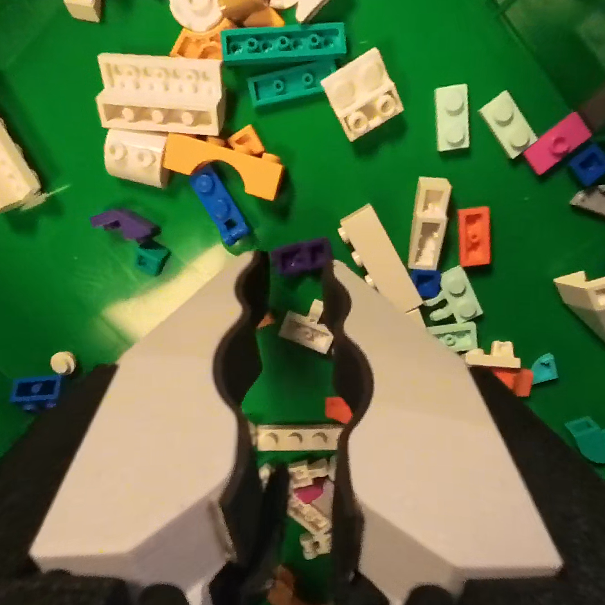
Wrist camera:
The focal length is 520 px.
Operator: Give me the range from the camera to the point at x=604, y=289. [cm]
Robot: 14.3 centimetres
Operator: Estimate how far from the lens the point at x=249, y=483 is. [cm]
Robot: 7.6 centimetres
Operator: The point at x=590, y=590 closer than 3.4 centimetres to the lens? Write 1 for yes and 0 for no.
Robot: 0
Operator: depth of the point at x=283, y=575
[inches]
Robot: 7.3 inches
